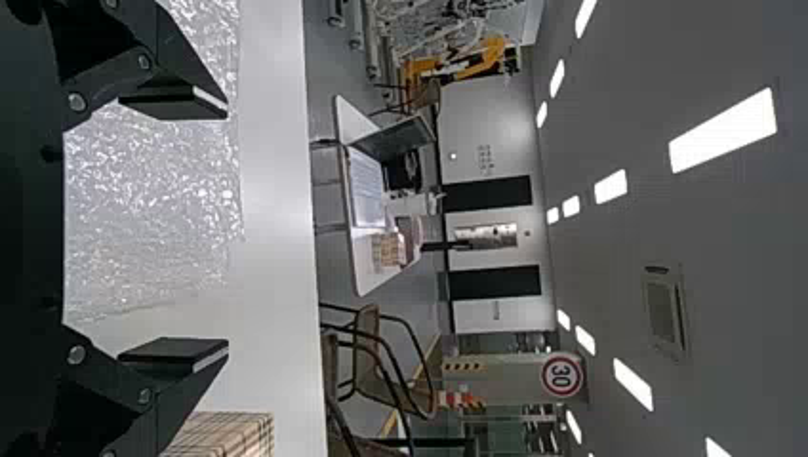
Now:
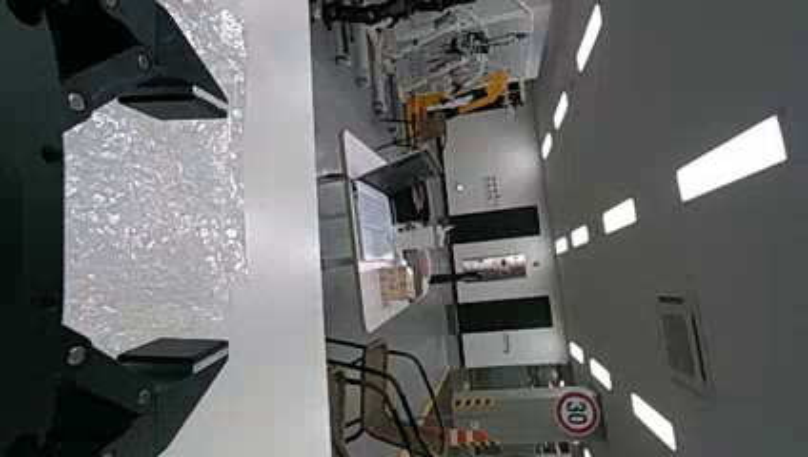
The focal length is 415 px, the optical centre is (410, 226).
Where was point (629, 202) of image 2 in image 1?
[621, 174]
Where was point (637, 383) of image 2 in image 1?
[620, 349]
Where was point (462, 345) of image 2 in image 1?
[452, 312]
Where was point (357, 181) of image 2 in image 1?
[349, 147]
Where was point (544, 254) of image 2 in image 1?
[535, 223]
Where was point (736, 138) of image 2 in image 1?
[730, 110]
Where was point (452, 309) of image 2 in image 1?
[443, 276]
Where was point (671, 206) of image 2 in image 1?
[662, 178]
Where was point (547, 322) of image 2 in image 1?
[536, 291]
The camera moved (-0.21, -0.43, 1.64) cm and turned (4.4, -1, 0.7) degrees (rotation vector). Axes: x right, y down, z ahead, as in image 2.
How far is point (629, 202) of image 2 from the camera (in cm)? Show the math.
Same point in image 1: (621, 174)
Lens distortion: small
With the camera's turn undone = (621, 174) rotated by (-4.4, 1, -0.7) degrees = (628, 203)
Parallax in x = 628 - 629 = -1 px, too small to triangulate
Depth by eye ≈ 462.7 cm
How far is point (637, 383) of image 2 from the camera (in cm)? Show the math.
Same point in image 1: (620, 349)
Lens distortion: small
With the camera's turn undone = (620, 349) rotated by (-4.4, 1, -0.7) degrees = (637, 383)
Parallax in x = 637 - 637 = 0 px, too small to triangulate
Depth by eye ≈ 498.3 cm
